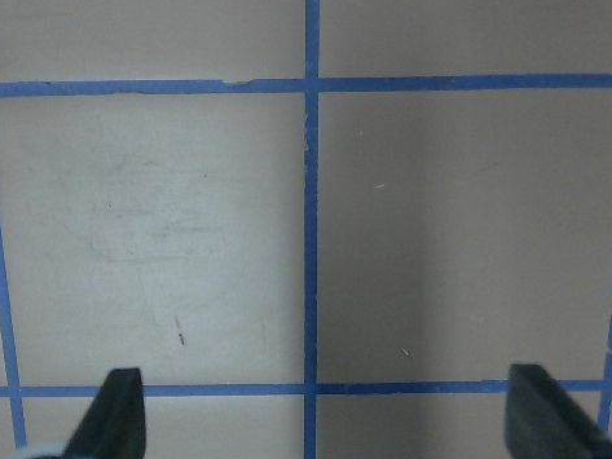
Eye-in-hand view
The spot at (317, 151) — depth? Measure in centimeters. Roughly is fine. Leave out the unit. 44
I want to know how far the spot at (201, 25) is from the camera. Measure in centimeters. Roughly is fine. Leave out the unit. 42
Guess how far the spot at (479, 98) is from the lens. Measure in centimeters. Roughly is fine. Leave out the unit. 44
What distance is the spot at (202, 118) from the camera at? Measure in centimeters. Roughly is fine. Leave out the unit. 43
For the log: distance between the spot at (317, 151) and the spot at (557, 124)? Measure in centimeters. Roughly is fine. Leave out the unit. 17
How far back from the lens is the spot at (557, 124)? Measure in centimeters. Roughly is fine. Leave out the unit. 45
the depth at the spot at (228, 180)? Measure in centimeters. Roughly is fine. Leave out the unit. 45
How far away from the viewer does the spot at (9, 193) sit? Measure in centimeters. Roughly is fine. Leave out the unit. 44
